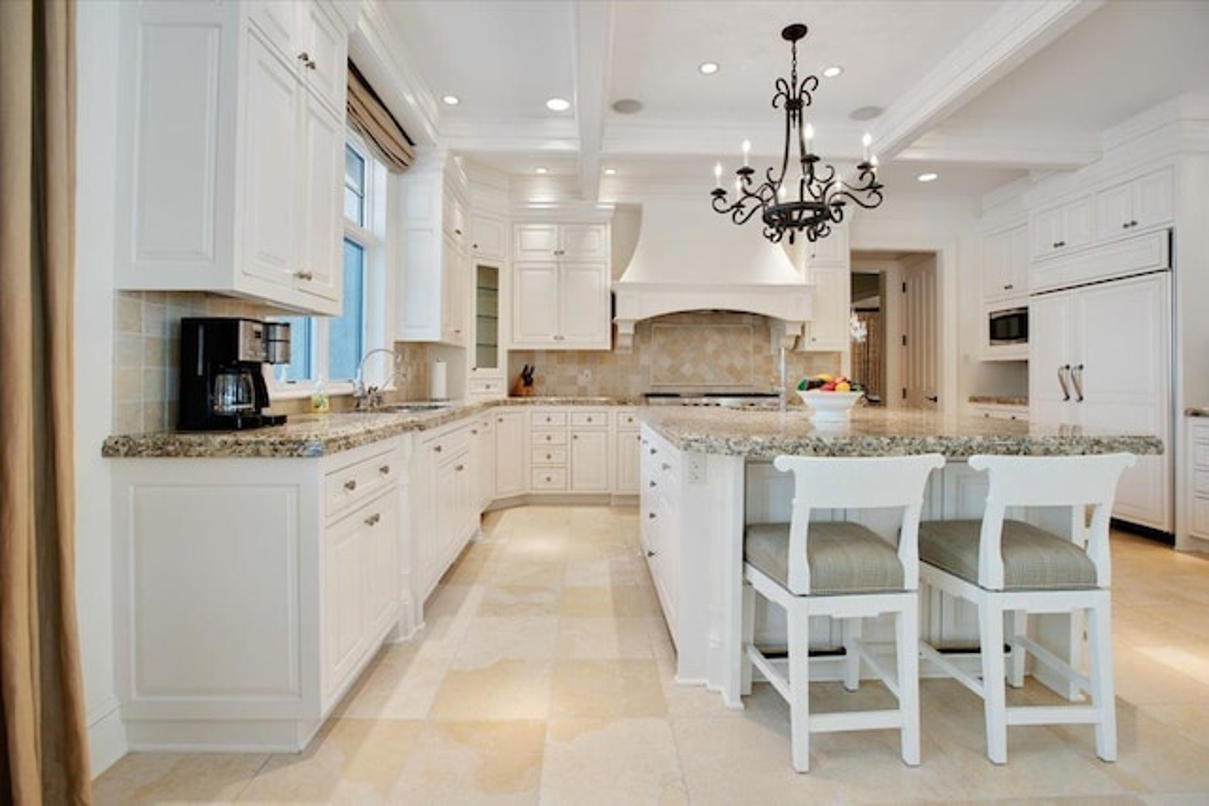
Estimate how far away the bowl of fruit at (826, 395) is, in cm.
225.0
